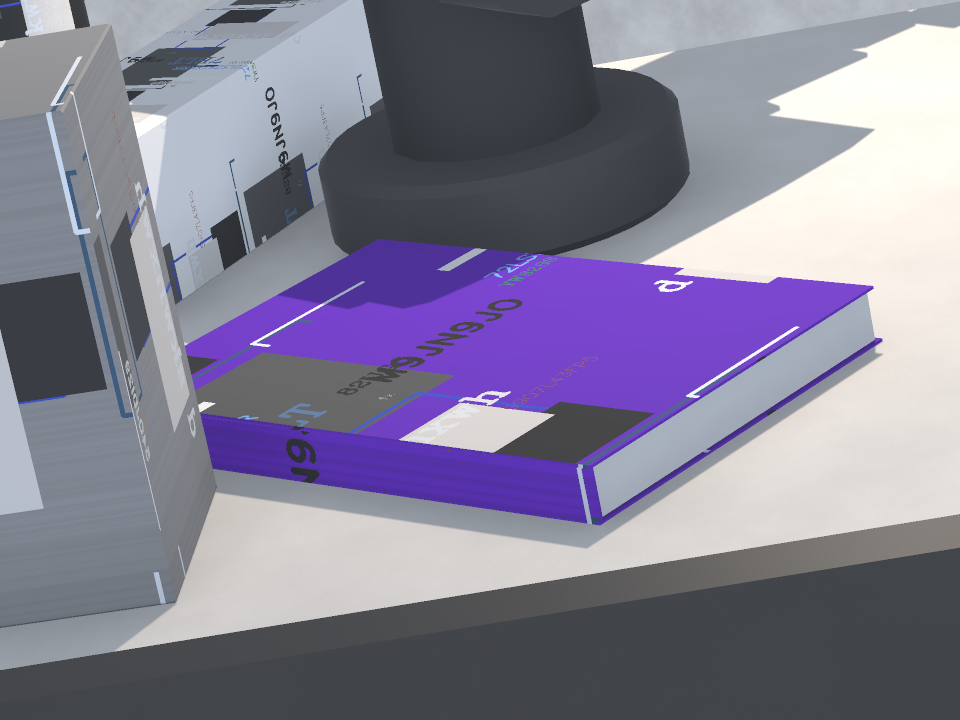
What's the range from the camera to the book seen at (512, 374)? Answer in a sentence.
The distance between the lens and the book seen at (512, 374) is 1.49 m.
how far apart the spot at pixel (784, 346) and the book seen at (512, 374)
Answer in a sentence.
The book seen at (512, 374) lies at a distance from the spot at pixel (784, 346) of about 0.09 m.
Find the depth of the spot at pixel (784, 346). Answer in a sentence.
The estimated depth of the spot at pixel (784, 346) from the camera is 1.47 m.
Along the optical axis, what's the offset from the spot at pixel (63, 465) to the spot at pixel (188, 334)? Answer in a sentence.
Along the optical axis, the spot at pixel (188, 334) is offset behind the spot at pixel (63, 465) by 0.26 m.
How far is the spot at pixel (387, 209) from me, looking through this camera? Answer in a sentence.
The spot at pixel (387, 209) has a depth from the camera of 1.66 m.
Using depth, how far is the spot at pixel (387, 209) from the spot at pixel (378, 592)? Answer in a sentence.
Measured in 3D, the distance from the spot at pixel (387, 209) to the spot at pixel (378, 592) is 0.31 m.
